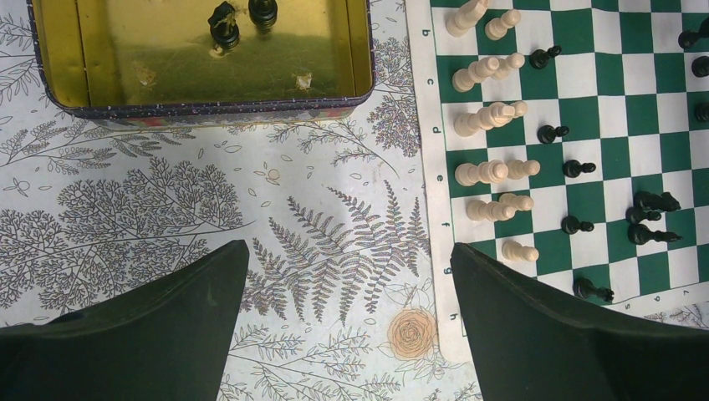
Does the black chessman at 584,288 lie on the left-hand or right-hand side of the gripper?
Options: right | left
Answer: right
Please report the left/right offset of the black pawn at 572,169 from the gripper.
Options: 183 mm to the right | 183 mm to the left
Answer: 183 mm to the right
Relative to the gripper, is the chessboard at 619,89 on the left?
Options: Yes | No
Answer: No
